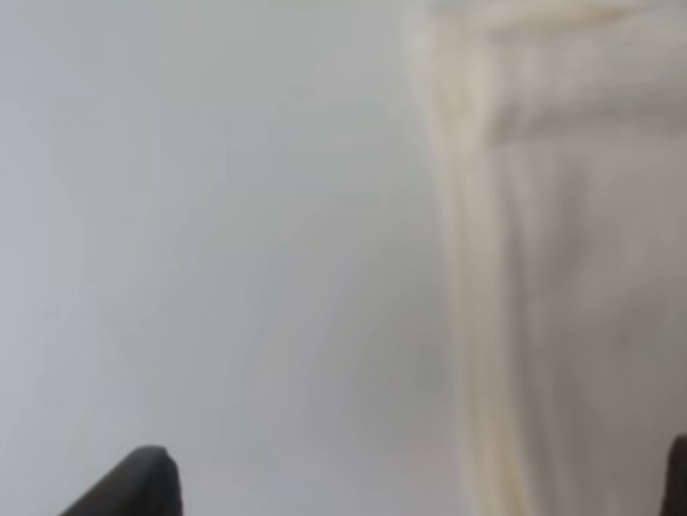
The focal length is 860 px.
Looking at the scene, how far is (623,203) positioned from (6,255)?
0.124m

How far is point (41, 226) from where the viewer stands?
0.171 meters

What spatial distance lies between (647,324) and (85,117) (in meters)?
0.121

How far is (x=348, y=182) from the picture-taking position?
174mm

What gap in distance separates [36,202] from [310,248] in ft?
0.175

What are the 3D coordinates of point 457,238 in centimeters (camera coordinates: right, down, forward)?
(2.3, -0.4, 17.6)

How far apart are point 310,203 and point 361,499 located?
62 mm

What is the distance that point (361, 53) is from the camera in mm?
172

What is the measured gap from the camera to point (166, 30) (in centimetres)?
16.9

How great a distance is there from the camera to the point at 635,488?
7.20 inches

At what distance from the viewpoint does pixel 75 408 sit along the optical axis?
174 millimetres

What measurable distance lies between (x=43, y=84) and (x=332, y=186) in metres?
0.058

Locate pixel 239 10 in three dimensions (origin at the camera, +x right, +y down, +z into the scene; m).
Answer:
(-0.020, -0.048, 0.170)

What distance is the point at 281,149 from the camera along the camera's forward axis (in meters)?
0.172

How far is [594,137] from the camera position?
0.577 feet

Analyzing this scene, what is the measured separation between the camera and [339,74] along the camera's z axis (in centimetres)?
17.2

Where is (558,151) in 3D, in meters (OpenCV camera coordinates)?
(0.044, -0.022, 0.176)

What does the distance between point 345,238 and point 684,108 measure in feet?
0.246
